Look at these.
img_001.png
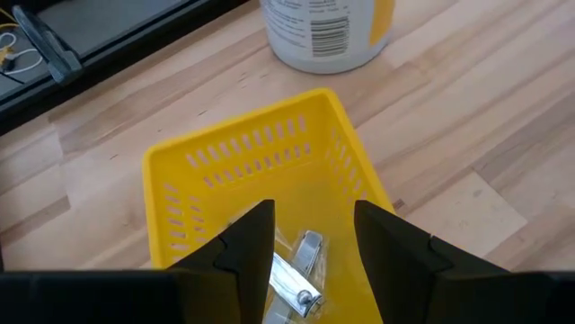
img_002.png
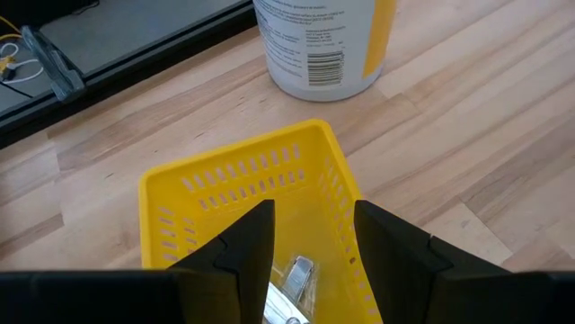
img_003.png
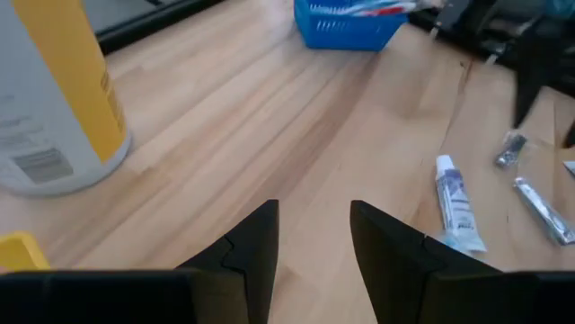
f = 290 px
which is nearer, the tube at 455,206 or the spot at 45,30 the spot at 45,30
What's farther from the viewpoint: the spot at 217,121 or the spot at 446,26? the spot at 446,26
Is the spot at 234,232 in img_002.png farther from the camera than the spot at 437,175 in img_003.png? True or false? false
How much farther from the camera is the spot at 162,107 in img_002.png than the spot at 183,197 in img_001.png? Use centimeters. 8.4 centimeters
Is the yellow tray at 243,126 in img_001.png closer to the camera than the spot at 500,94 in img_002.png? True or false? true
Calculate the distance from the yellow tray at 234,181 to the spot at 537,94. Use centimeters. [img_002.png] around 24.8 centimeters
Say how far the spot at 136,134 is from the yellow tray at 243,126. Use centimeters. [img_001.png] around 12.5 centimeters
